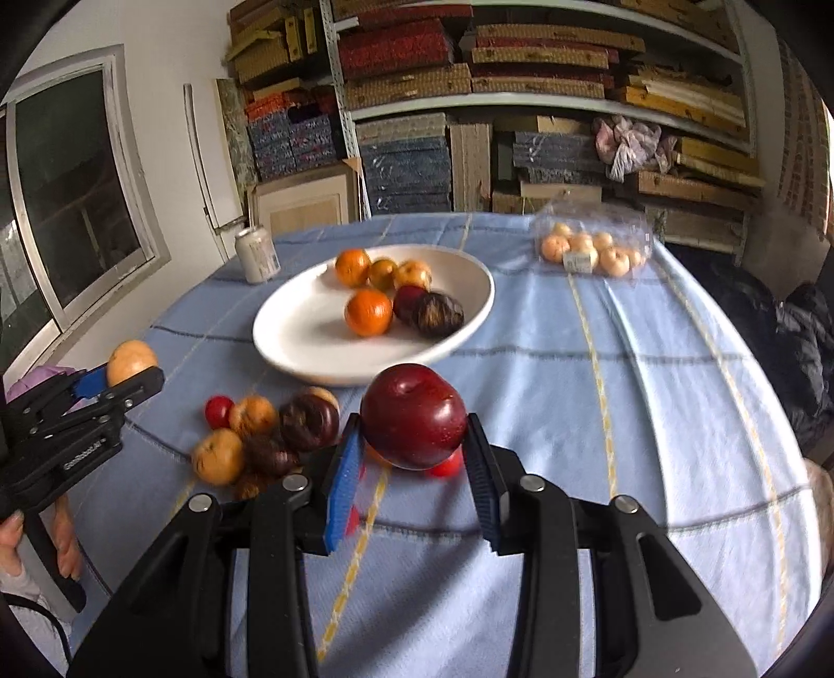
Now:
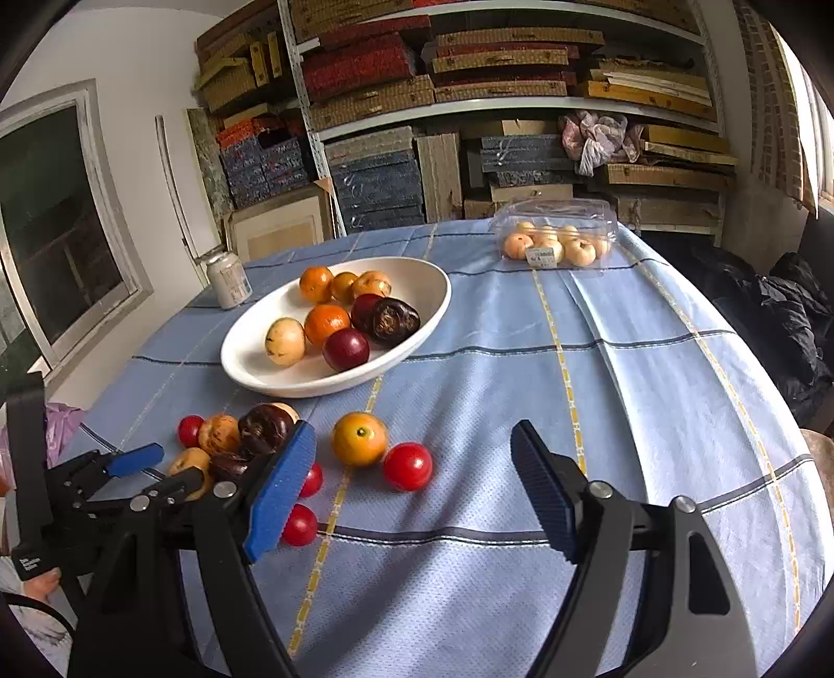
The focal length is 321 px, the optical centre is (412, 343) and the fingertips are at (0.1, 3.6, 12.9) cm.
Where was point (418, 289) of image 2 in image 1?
[460, 283]
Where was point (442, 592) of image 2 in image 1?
[483, 586]
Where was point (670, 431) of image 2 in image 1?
[690, 448]
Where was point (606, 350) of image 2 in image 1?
[637, 362]
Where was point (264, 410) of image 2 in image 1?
[309, 399]
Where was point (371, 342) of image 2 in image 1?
[414, 334]
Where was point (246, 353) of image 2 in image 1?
[282, 334]
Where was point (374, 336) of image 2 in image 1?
[418, 328]
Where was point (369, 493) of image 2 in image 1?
[410, 487]
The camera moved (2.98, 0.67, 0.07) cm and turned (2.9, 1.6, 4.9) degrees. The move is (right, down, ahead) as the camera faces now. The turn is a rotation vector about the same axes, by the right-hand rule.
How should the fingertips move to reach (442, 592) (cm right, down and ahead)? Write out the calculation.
Same point in image 1: (483, 586)
Lens distortion: too large to triangulate
Estimated depth ≈ 12.8 cm
Right of the camera ≈ 1.6 cm
Down from the camera ≈ 12.8 cm
From the fingertips = (right, down, depth) − fingertips = (1.6, 12.8, 12.8) − (0.1, 3.6, 12.9) = (1.5, 9.2, -0.1) cm
Is that point where the fingertips would close? no
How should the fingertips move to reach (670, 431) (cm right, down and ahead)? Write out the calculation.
Same point in image 1: (690, 448)
Lens distortion: too large to triangulate
Estimated depth ≈ 16.5 cm
Right of the camera ≈ 18.3 cm
Down from the camera ≈ 6.2 cm
From the fingertips = (right, down, depth) − fingertips = (18.3, 6.2, 16.5) − (0.1, 3.6, 12.9) = (18.2, 2.6, 3.6) cm
Is that point where the fingertips would close? no
